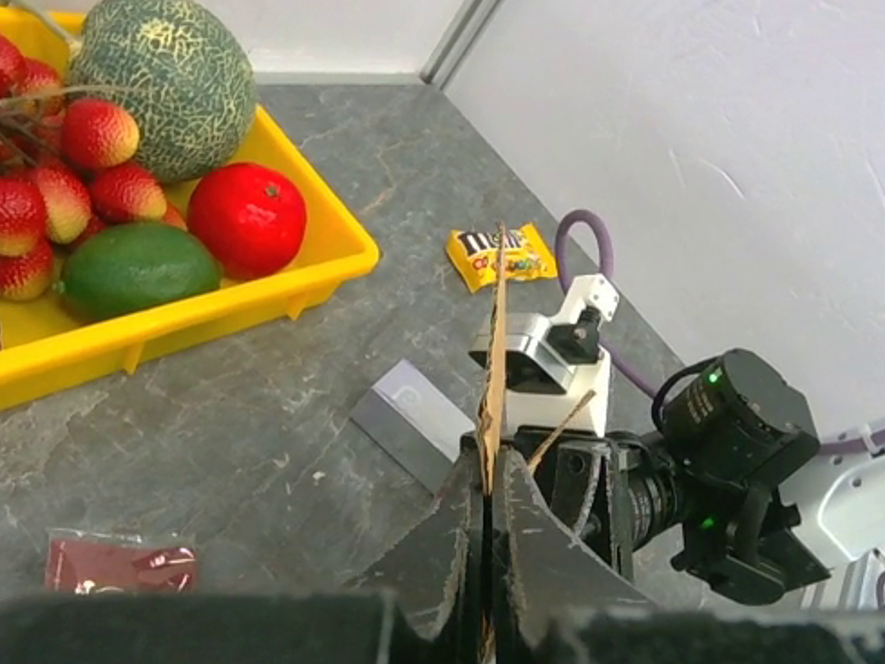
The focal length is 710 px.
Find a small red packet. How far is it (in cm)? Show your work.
Location: (85, 563)
Edges: (48, 560), (196, 572)
Size in pixels = √((196 − 48)² + (572 − 560)²) = 148 px
Real size ≈ 6.8 cm
Depth = focal length × real size ÷ size in pixels = 710 × 6.8 ÷ 148 = 32.6 cm
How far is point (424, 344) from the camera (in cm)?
58.1
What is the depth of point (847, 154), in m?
0.710
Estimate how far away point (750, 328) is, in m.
0.814
